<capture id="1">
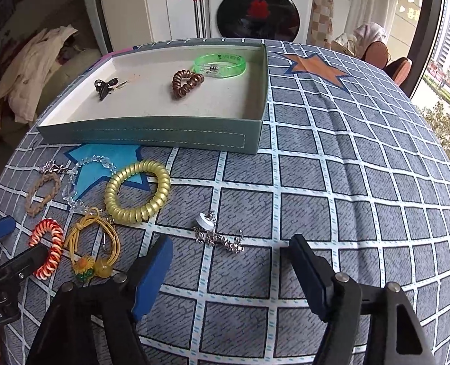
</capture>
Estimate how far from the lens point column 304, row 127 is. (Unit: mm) 184
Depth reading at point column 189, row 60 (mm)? 281
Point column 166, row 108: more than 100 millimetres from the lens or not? Yes
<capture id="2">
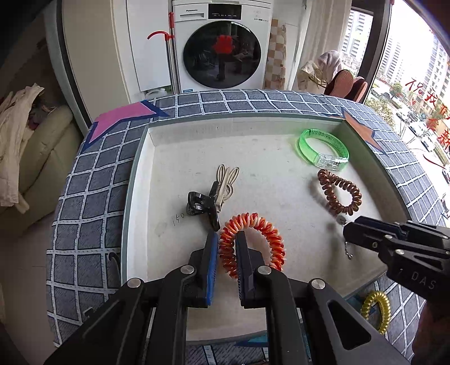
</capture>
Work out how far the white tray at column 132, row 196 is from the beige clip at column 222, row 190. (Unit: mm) 82
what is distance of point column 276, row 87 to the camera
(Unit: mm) 1144
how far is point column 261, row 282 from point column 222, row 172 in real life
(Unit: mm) 126
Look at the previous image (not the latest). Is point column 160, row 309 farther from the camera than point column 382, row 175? No
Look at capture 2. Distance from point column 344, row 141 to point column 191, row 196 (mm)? 244
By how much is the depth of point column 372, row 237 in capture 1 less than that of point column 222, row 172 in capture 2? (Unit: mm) 63
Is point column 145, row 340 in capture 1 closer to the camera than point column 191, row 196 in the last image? Yes
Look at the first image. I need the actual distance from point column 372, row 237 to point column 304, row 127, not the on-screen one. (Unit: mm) 123
